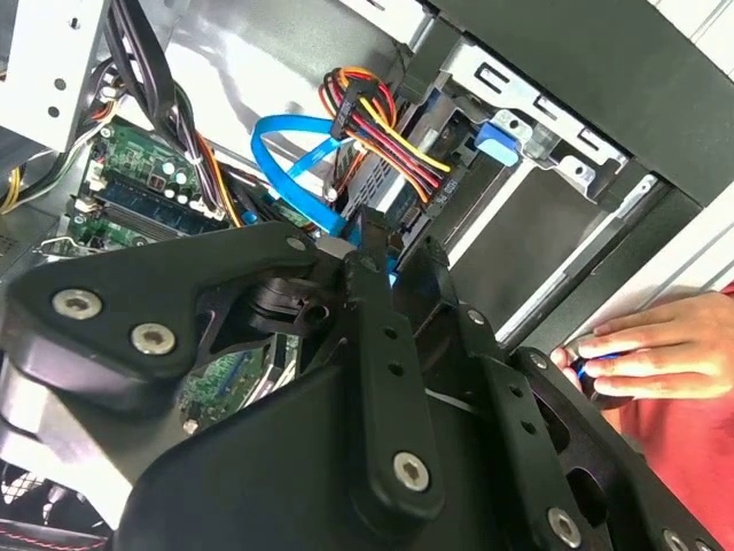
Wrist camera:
(1) Can you tell me which is farther away, the surface at 650,463 or the surface at 129,444?
Solution: the surface at 650,463
(2) Farther one, the surface at 273,68 or the surface at 694,447?
Solution: the surface at 694,447
(3) I'd like the distance from the camera to the surface at 86,195.
Solution: 0.301 m
